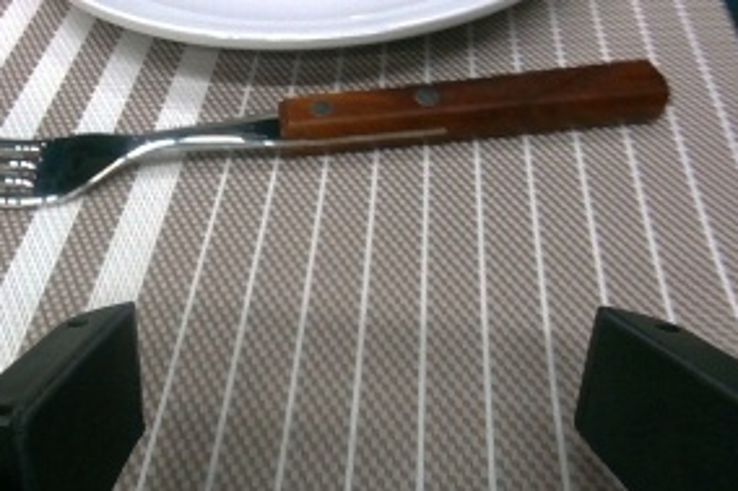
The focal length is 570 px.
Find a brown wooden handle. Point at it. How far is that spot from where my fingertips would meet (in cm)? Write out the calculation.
Where the fingertips would meet: pixel (347, 344), depth ≈ 11.2 cm
Brown wooden handle: pixel (611, 94), depth ≈ 14.0 cm
Forward = object depth − fingertip depth = 14.0 − 11.2 = 2.8 cm
Right of the fingertips ≈ 6.8 cm
Down from the fingertips ≈ -6.1 cm
Total distance = √(forward² + right² + down²) = √(2.8² + 6.8² + (-6.1)²) = 9.6 cm
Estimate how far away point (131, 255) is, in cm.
13.3
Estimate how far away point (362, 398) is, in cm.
11.1
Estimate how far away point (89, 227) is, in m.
0.139
